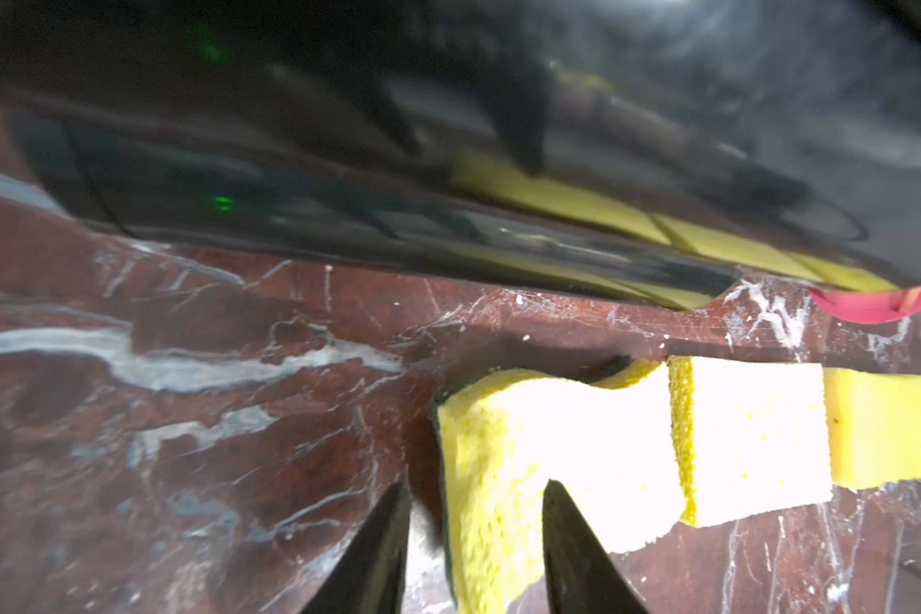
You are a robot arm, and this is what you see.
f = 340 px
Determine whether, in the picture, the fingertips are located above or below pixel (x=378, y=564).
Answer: Above
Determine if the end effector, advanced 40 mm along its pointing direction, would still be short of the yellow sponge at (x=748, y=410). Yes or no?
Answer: Yes
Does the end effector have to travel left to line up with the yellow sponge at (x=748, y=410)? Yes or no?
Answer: No
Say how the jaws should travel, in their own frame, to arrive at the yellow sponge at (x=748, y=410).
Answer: Right by 148 mm, down by 43 mm and forward by 79 mm
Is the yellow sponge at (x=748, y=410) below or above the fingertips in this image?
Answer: Above
